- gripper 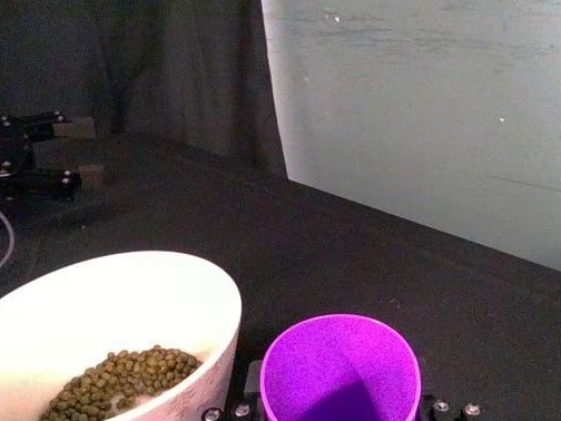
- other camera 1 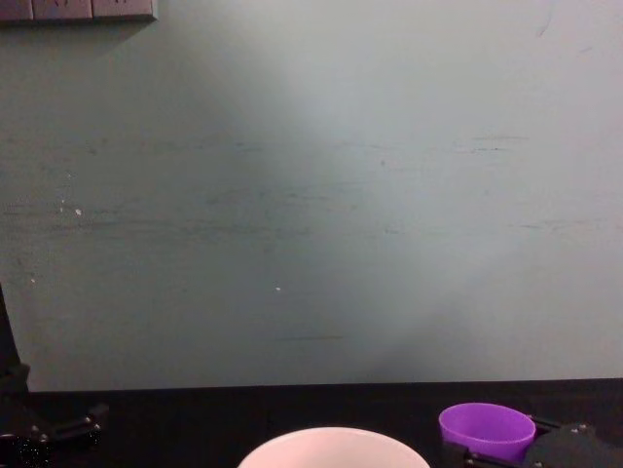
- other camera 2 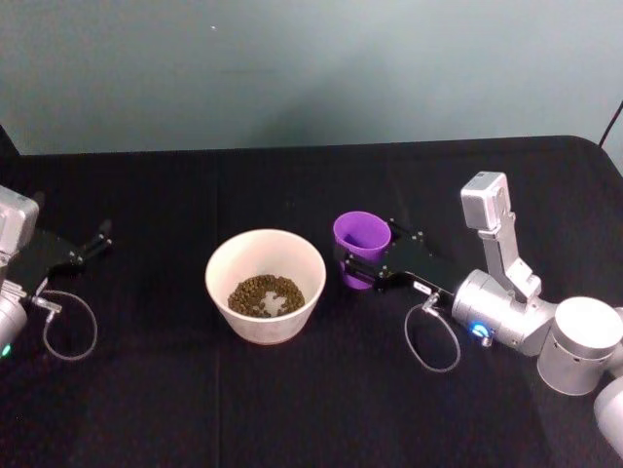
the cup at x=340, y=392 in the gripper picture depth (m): 0.164
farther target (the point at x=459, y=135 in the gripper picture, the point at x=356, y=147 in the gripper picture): point at x=356, y=147 in the gripper picture
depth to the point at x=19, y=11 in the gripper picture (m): 0.716
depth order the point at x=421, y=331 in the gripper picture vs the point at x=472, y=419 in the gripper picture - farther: point at x=421, y=331 in the gripper picture
